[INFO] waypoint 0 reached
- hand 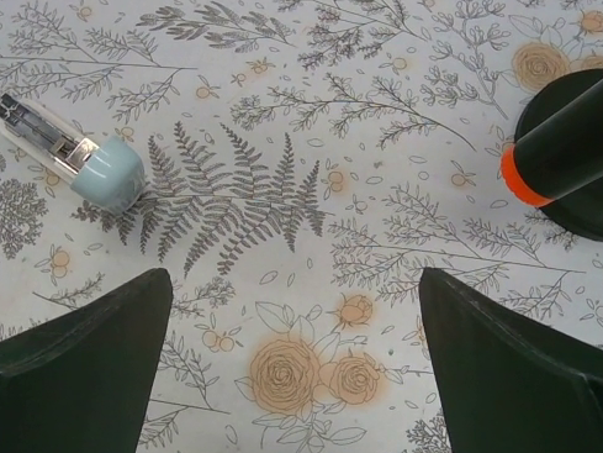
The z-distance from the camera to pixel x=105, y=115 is 12.5 inches.
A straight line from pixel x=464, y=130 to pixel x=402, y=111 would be 1.7 inches long.
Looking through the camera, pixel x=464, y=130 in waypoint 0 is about 12.5 inches away.
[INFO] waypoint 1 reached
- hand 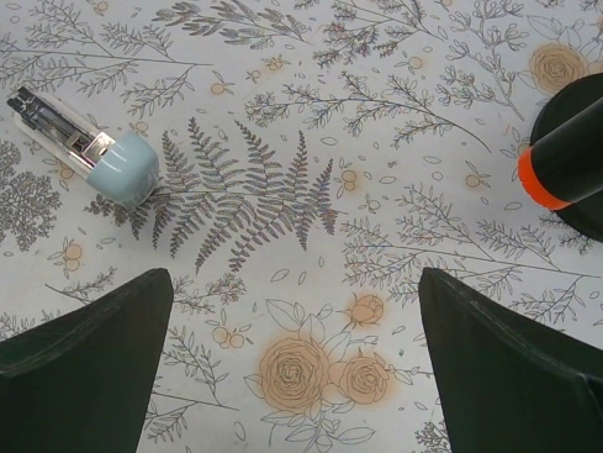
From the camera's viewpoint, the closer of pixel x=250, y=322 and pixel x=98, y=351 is pixel x=98, y=351.
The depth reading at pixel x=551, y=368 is 3.0 inches.
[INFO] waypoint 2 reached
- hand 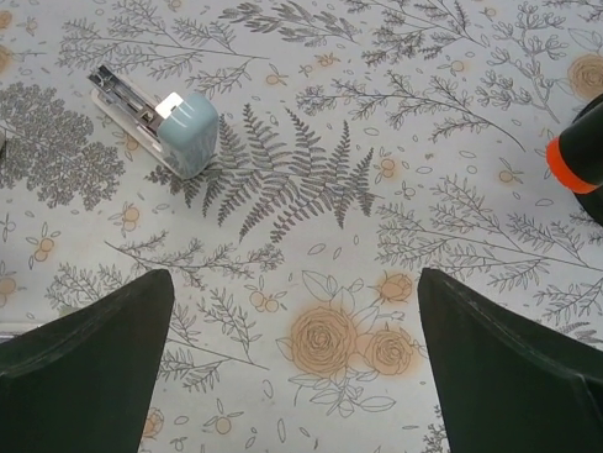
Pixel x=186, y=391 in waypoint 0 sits 11.0 inches from the camera.
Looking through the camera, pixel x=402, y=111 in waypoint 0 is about 12.6 inches away.
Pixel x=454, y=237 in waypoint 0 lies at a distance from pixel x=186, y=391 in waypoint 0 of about 7.3 inches.
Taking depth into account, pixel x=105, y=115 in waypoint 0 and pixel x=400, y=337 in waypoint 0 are 9.3 inches apart.
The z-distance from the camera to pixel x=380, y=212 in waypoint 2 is 12.6 inches.
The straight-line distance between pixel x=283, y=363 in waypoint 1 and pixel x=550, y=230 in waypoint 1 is 7.2 inches.
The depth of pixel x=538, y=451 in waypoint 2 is 3.0 inches.
